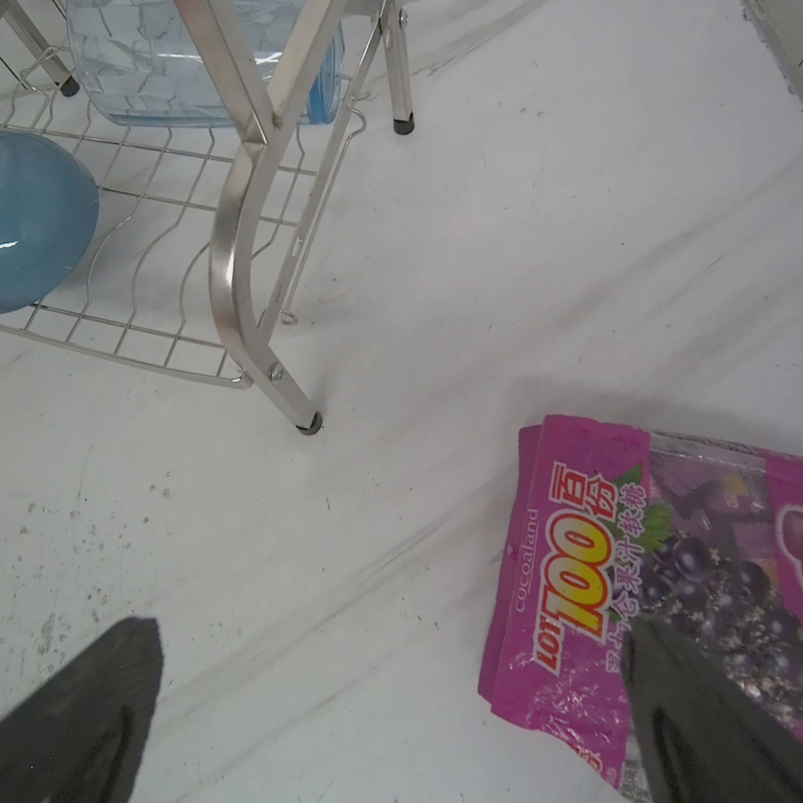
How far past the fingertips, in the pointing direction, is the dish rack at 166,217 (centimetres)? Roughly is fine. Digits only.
32

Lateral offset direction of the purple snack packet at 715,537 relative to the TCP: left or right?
right

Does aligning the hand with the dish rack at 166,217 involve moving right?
No.

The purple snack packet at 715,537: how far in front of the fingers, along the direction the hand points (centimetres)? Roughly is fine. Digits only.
9

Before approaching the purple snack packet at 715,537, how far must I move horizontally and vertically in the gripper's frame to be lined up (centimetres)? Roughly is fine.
right by 13 and down by 6

